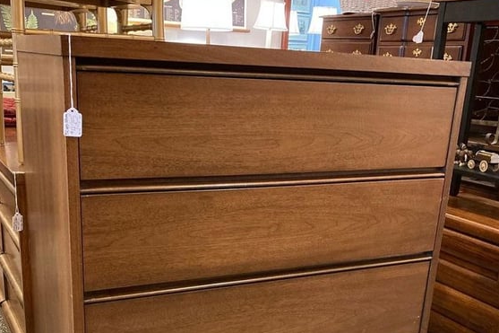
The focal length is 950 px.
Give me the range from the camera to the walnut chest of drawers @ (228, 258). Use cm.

208.7 cm

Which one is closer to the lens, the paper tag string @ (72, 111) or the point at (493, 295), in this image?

the paper tag string @ (72, 111)

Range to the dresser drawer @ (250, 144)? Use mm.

2031 mm

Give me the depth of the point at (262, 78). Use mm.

1997 mm

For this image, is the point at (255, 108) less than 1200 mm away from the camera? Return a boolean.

false

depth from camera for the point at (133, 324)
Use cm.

202.4 cm

